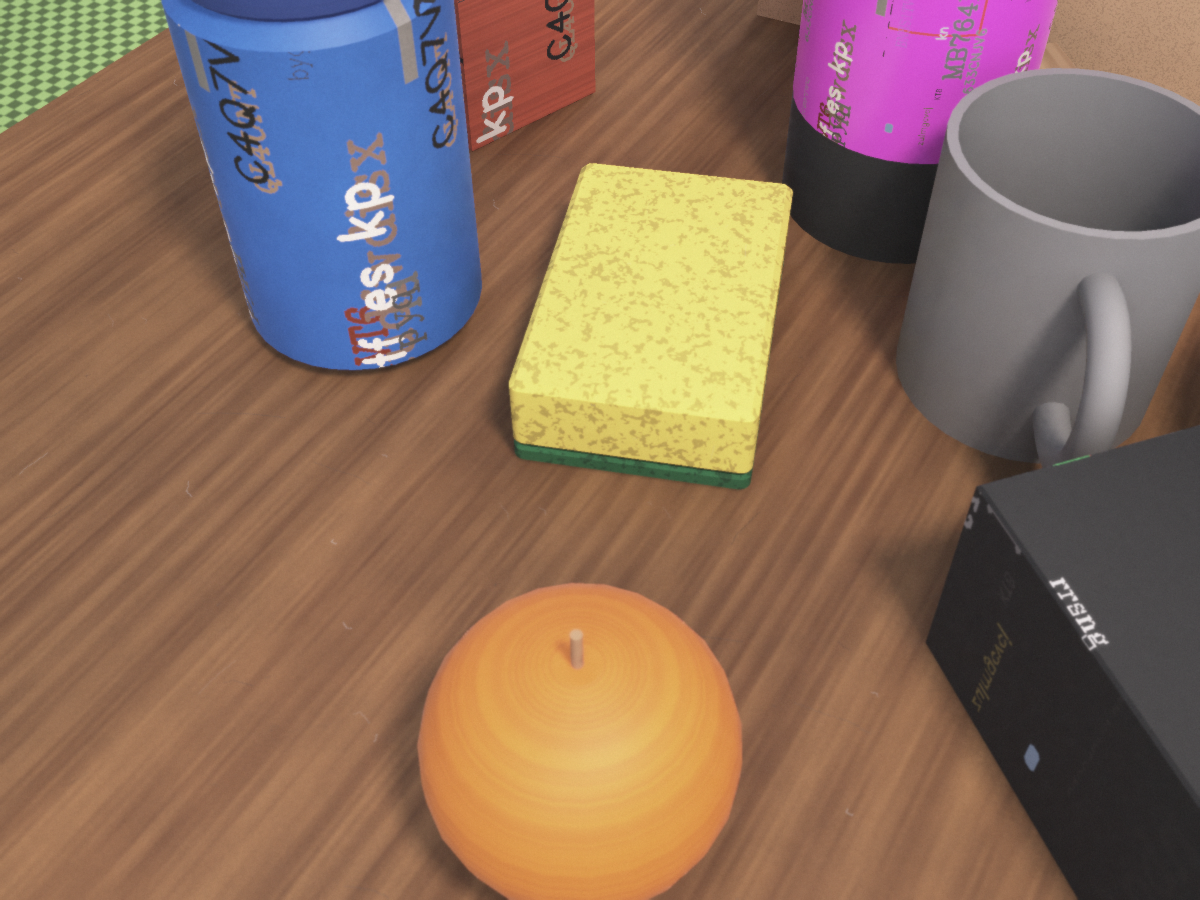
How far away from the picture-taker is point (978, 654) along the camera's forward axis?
29.9 cm

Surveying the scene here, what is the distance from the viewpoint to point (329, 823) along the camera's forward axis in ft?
0.969

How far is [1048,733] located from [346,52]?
0.742 ft

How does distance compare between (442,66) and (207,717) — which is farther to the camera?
(442,66)

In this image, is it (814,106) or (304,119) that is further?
(814,106)

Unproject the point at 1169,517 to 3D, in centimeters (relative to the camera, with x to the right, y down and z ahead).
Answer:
(12.2, 1.4, 27.3)

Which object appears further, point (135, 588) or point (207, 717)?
point (135, 588)

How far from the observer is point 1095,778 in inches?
10.29

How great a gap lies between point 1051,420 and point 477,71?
0.232 metres

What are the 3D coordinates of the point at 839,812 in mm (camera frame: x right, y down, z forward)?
(55, 84, 296)

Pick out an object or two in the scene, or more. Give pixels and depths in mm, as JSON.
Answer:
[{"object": "mug", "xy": [1047, 275], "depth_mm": 320}]

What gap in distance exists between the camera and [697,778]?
0.248 m

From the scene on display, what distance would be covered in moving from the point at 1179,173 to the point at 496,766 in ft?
0.827

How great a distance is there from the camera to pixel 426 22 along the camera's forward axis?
1.056 feet

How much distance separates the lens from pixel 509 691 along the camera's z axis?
0.248 metres

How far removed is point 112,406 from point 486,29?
0.589ft

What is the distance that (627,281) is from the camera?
375 mm

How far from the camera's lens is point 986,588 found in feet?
0.942
